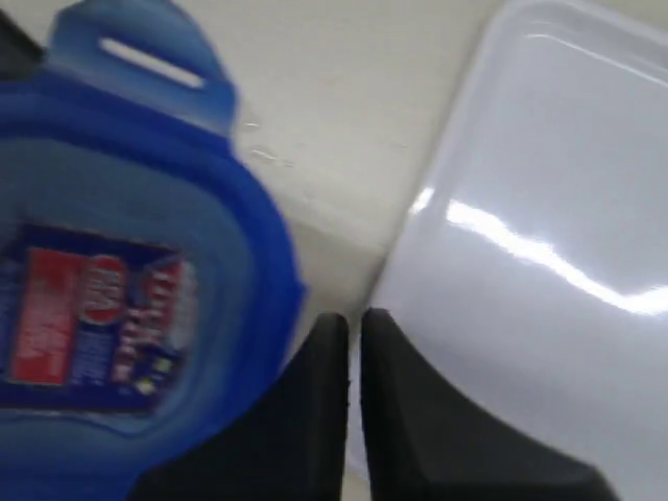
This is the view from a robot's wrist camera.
[request] Report the depth value at the surface at (319, 199).
A. 128.0 cm
B. 60.7 cm
C. 28.8 cm
D. 270.0 cm
[reply] C
[request] I'm wondering how far the surface at (453, 148) is from the surface at (505, 207).
A. 18.8 cm
B. 4.2 cm
C. 8.9 cm
[reply] B
[request] distance from camera to the surface at (610, 422)?
A. 5.7 cm
B. 12.3 cm
C. 26.5 cm
[reply] C
[request] Tell me the distance from the viewpoint to the surface at (426, 217).
A. 27.4 cm
B. 14.7 cm
[reply] A
[request] Depth to the surface at (557, 244), please.
A. 39.9 cm
B. 58.4 cm
C. 27.2 cm
[reply] C
[request] Please tell me the depth of the surface at (453, 148) as seen from the camera.
A. 16.2 cm
B. 27.5 cm
[reply] B
[request] Work out how far the surface at (505, 207) is from the camera's viewpoint.
A. 4.3 cm
B. 8.0 cm
C. 14.9 cm
D. 27.6 cm
[reply] D
